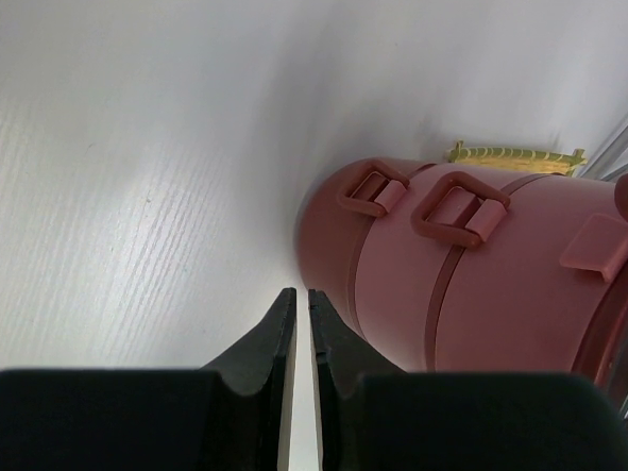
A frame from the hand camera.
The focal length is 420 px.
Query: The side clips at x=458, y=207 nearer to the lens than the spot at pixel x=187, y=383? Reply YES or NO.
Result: NO.
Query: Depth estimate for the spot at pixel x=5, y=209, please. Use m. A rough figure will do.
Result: 0.24m.
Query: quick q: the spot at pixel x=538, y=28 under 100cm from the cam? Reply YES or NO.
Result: YES.
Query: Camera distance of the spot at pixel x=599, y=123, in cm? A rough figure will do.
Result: 52cm.
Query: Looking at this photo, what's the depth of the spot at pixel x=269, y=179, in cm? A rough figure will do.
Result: 32cm.
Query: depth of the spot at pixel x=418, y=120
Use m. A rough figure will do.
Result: 0.38m.
